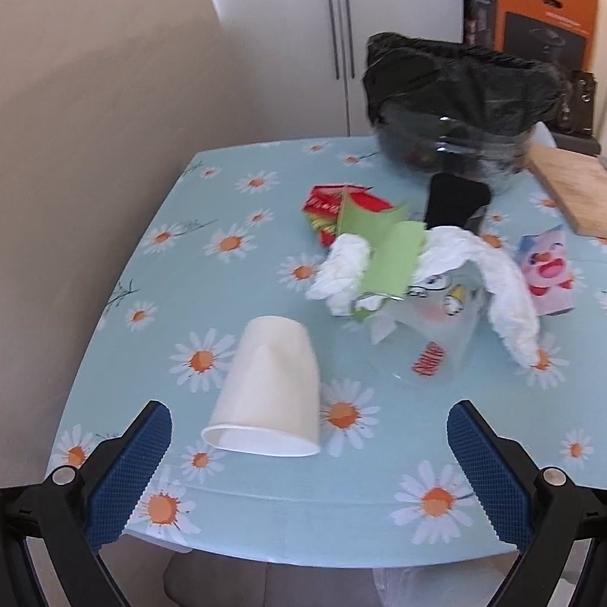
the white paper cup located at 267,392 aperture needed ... 6.8cm
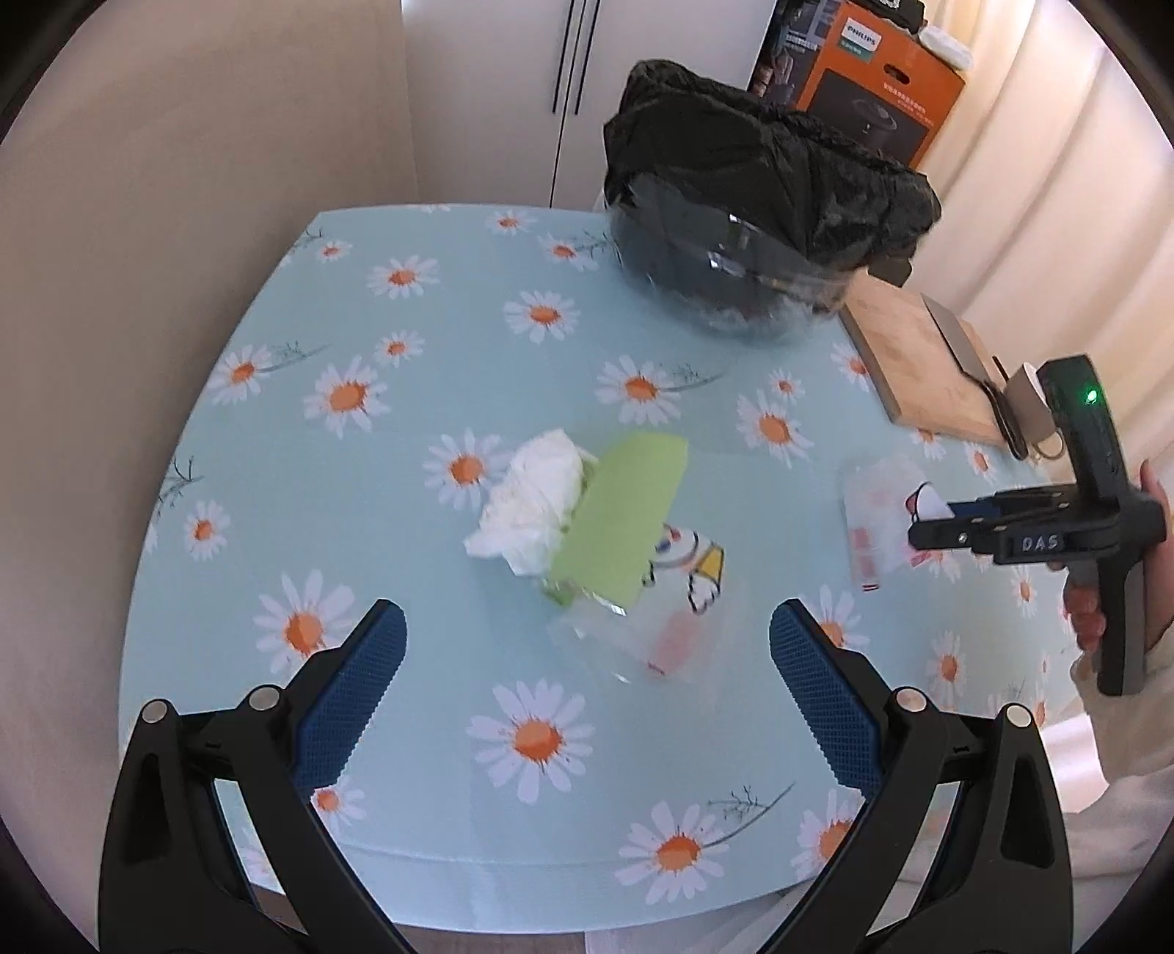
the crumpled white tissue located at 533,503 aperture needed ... 3.9cm
